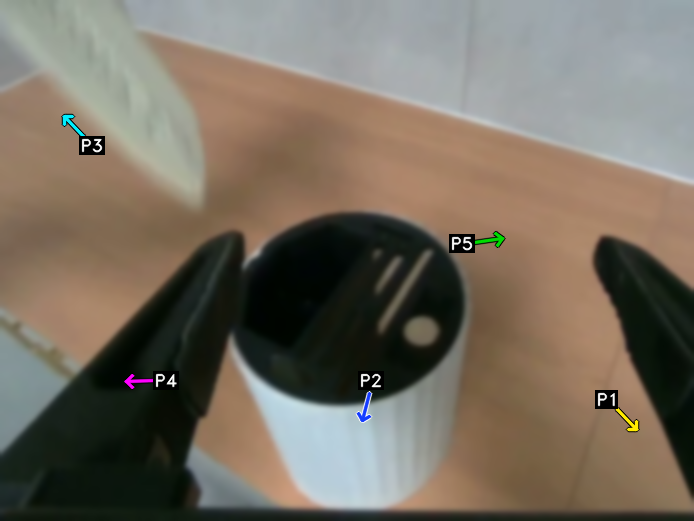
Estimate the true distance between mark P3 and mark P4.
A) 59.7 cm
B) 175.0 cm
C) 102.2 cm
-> C) 102.2 cm
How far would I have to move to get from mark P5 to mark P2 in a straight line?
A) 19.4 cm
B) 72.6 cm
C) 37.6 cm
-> C) 37.6 cm
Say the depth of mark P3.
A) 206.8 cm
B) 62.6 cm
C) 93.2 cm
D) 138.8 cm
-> C) 93.2 cm
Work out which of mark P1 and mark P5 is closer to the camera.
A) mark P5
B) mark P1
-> B) mark P1
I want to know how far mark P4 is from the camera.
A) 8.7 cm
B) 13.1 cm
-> A) 8.7 cm
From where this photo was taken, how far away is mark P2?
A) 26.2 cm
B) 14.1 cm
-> A) 26.2 cm
